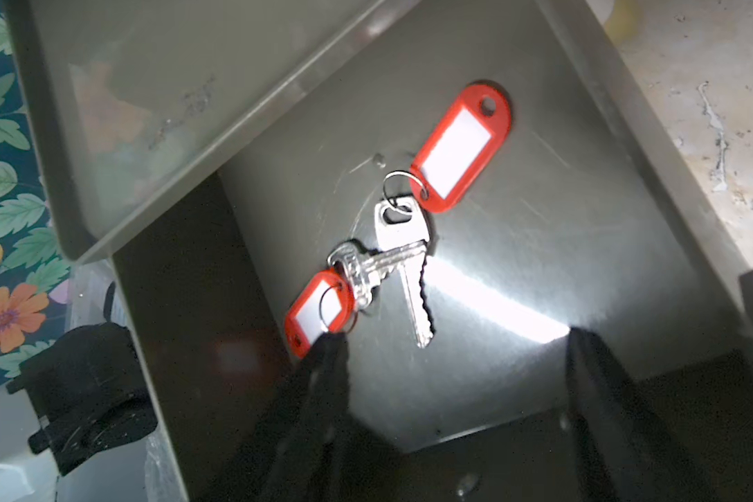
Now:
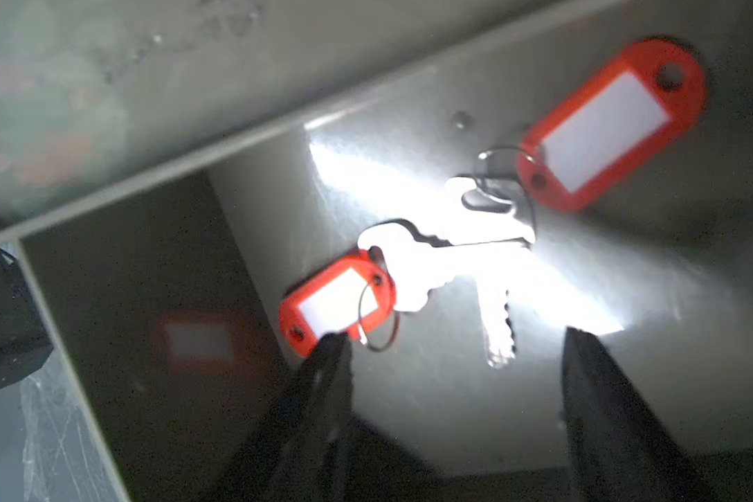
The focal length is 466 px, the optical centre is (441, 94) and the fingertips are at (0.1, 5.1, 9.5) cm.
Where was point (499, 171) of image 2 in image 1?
[402, 192]
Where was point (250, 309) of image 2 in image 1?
[270, 329]
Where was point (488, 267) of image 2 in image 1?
[406, 264]
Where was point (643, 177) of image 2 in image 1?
[483, 181]
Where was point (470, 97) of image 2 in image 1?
[380, 142]
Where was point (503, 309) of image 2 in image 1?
[420, 297]
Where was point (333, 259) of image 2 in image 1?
[312, 276]
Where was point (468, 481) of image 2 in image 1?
[420, 455]
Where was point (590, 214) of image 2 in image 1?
[459, 213]
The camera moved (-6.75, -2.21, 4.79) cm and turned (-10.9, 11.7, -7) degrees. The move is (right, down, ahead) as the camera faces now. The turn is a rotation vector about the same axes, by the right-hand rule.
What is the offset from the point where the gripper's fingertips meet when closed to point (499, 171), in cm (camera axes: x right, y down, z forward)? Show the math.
Same point in image 1: (402, 192)
Lens distortion: small
Corrected for the turn = (402, 192) rotated by (10.9, -11.7, 7) degrees = (298, 92)
Shift in x = 298 − 499 = -201 px
Pixels from centre = 298 − 441 = -143 px
Depth = (focal length × move right − pixels from centre × move ahead) / shift = (466 × (-6.75) − (-143) × 4.79) / (-201) = (-3145.5 − (-684.97)) / (-201) = -2460.53 / (-201) = 12.2 cm
Right of the camera = (x − centre x) × depth / focal length = (499 − 441) × 12.2 / 466 = 1.5 cm
Down from the camera = (y − centre y) × depth / focal length = (171 − 94) × 12.2 / 466 = 2.0 cm
From the fingertips = (right, down, depth) − fingertips = (1.5, 2.0, 12.2) − (0.1, 5.1, 9.5) = (1.4, -3.1, 2.7) cm
Is that point where the fingertips would close? no
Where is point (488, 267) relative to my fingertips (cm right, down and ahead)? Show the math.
Same point in image 1: (406, 264)
Lens distortion: small
Corrected for the turn = (406, 264) rotated by (10.9, -11.7, 7) degrees = (296, 162)
Shift in x = 296 − 488 = -192 px
Pixels from centre = 296 − 441 = -145 px
Depth = (focal length × move right − pixels from centre × move ahead) / shift = (466 × (-6.75) − (-145) × 4.79) / (-192) = (-3145.5 − (-694.55)) / (-192) = -2450.95 / (-192) = 12.8 cm
Right of the camera ≈ 1.3 cm
Down from the camera ≈ 4.4 cm
From the fingertips = (right, down, depth) − fingertips = (1.3, 4.4, 12.8) − (0.1, 5.1, 9.5) = (1.2, -0.7, 3.3) cm
Is that point where the fingertips would close? no
